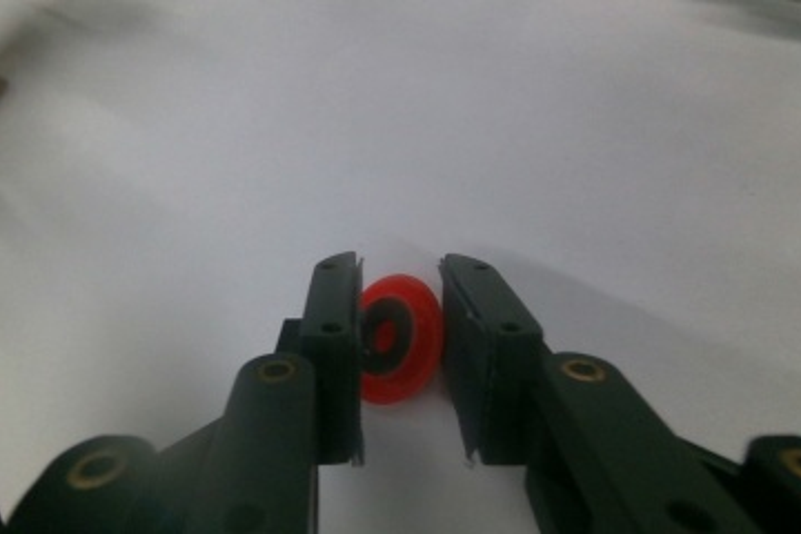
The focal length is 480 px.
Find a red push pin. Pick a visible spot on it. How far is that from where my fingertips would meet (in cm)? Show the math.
Where the fingertips would meet: at (397, 303), depth: about 11.2 cm
Red push pin: at (401, 328), depth: about 9.3 cm
Ahead = object depth - fingertip depth = 9.3 - 11.2 = -1.9 cm
Right of the fingertips: about -0.1 cm
Down from the fingertips: about 0.3 cm
Total distance = sqrt(ahead^2 + right^2 + down^2) = sqrt((-1.9)^2 + (-0.1)^2 + 0.3^2) = 1.9 cm
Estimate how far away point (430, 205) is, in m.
0.131
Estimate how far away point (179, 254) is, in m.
0.155
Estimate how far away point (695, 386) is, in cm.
9.5
